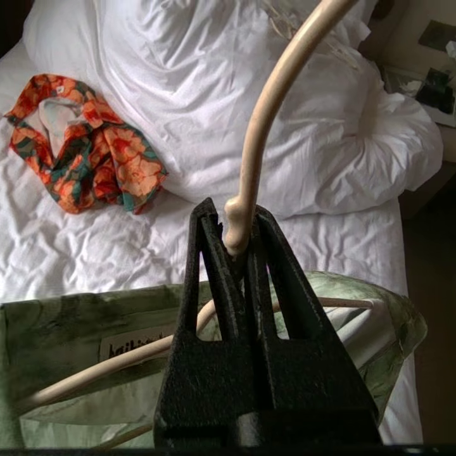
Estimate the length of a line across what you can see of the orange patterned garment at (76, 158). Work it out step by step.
Actual size ≈ 23.4 cm
Edge pixels: (47, 190), (117, 114)
Size in pixels = √((117 - 47)² + (190 - 114)²) = 103 px
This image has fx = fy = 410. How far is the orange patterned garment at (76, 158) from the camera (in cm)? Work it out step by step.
Distance from the camera = focal length × actual size / size in pixels = 410 × 23.4 / 103 = 93.1 cm
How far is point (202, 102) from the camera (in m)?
0.854
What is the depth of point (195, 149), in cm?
87.9
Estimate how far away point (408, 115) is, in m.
1.108
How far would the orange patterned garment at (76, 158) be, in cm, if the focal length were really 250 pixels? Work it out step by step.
Distance from the camera = focal length × actual size / size in pixels = 250 × 23.4 / 103 = 56.8 cm
